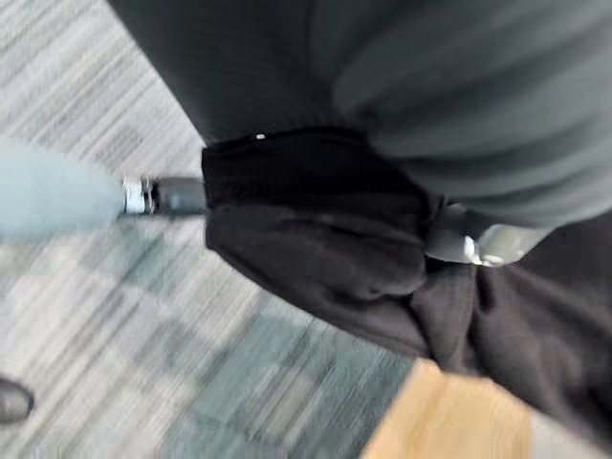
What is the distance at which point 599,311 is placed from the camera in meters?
0.136

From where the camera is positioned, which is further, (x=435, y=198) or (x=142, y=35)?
(x=435, y=198)

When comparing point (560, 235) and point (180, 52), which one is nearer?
point (180, 52)

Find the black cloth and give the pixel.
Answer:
[325,258]

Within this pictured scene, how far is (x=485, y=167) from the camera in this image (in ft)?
0.195

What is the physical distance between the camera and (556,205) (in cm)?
6.3

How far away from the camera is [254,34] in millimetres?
62

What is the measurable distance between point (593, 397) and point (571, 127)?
0.159 meters

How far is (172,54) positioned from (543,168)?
0.087m

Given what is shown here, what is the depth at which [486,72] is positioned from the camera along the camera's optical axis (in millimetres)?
46

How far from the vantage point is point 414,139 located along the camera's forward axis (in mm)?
61

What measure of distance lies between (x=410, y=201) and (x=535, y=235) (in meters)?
0.037

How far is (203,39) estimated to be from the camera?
6.7cm

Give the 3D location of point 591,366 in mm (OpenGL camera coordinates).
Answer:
(133, -62, -138)

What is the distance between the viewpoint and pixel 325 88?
7.0 centimetres

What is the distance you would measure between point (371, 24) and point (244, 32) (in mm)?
30

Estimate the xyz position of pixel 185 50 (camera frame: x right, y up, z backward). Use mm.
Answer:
(-31, 46, -71)

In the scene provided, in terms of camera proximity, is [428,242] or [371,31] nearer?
[371,31]
